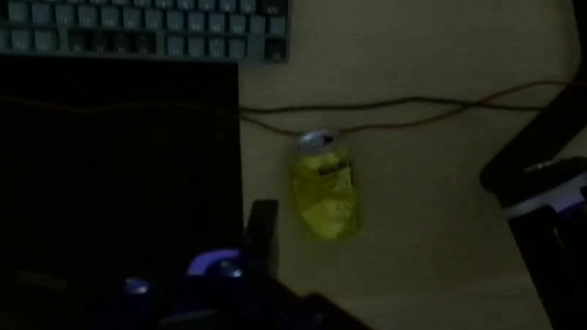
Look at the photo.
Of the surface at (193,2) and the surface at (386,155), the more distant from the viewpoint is the surface at (386,155).
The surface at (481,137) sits 0.627m from the camera.
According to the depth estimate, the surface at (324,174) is 0.565m from the camera.
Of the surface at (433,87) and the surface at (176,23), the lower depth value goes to the surface at (176,23).
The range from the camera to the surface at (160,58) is 0.526m.
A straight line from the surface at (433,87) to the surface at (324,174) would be 0.162m long.
